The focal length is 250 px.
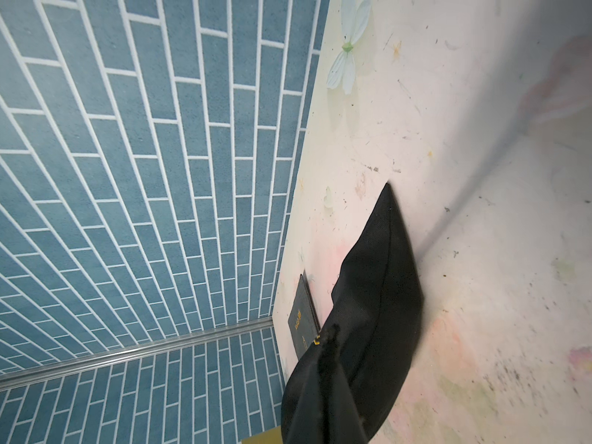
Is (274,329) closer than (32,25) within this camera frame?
No

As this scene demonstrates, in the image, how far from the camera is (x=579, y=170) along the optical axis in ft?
0.36

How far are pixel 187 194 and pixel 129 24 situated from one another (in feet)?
0.87

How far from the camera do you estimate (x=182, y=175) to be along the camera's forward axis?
20.06 inches

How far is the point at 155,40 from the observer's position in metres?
0.36

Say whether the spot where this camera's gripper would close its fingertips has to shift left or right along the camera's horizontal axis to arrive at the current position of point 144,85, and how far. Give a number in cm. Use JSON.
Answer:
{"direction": "left", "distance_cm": 22.8}

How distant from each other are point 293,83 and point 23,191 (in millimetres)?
476

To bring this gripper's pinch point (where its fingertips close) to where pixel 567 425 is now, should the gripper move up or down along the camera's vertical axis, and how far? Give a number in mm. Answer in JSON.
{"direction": "down", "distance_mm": 49}

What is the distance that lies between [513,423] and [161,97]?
528 mm

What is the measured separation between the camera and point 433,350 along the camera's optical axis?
20.5 centimetres

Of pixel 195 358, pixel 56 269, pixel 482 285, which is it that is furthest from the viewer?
pixel 195 358

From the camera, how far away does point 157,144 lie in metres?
0.46

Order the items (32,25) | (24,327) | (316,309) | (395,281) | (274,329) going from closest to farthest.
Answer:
(395,281) → (32,25) → (316,309) → (24,327) → (274,329)

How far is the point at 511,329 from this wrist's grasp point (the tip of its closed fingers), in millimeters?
137

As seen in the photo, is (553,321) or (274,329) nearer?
(553,321)

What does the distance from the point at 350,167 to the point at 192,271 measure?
558 millimetres

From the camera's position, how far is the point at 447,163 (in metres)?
0.18

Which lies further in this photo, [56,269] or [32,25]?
[56,269]

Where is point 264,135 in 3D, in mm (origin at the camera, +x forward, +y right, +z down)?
(491, -57, -154)

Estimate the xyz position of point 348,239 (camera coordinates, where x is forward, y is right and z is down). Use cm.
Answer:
(34.3, 7.6, 2.3)

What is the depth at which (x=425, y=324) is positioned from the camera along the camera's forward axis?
0.21 m

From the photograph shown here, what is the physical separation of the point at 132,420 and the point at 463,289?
99.8 cm

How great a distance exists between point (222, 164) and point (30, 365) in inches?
34.27

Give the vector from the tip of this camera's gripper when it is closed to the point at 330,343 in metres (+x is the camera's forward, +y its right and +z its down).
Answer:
(0.002, 0.004, -0.010)

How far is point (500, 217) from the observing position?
0.15 meters

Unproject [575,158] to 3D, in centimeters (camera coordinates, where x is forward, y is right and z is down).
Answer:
(11.2, 13.9, -3.0)

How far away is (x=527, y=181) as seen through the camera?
0.13 meters
